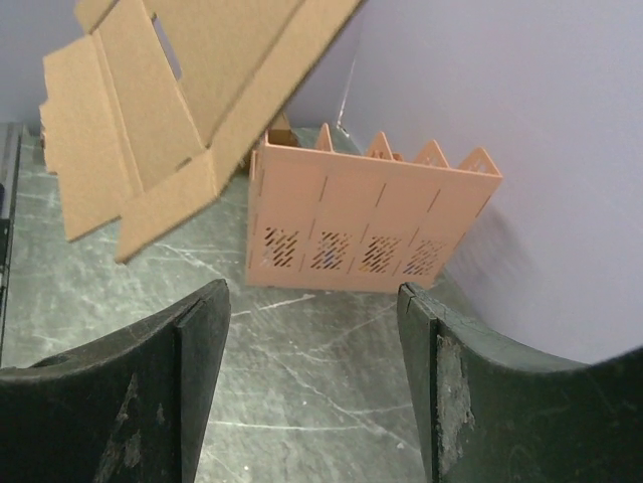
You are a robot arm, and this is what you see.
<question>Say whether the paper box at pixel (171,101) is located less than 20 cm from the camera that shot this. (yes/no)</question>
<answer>Yes</answer>
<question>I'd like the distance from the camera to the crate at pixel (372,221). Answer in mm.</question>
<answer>573 mm</answer>
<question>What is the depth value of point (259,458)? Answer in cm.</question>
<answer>48.0 cm</answer>
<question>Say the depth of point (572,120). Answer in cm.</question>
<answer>54.1 cm</answer>
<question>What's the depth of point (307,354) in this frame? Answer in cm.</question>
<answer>59.2 cm</answer>
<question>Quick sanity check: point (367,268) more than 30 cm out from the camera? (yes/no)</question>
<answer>Yes</answer>
